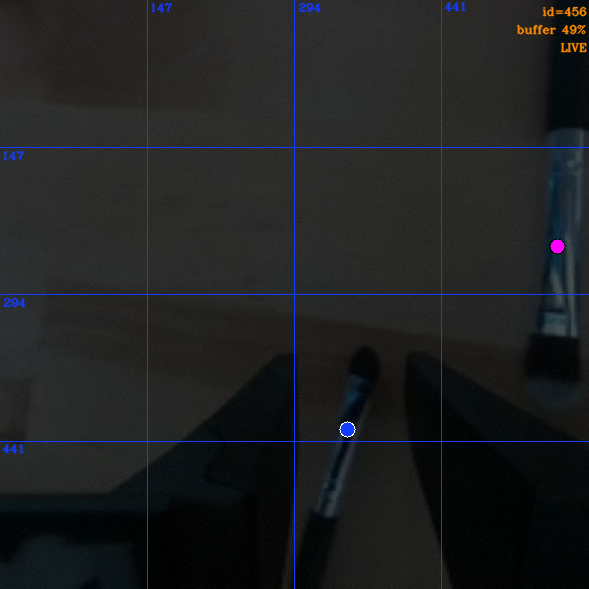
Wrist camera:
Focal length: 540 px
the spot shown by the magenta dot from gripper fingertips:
48 millimetres.
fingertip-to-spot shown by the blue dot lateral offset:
3 millimetres left.
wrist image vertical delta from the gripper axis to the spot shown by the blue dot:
13 millimetres down.
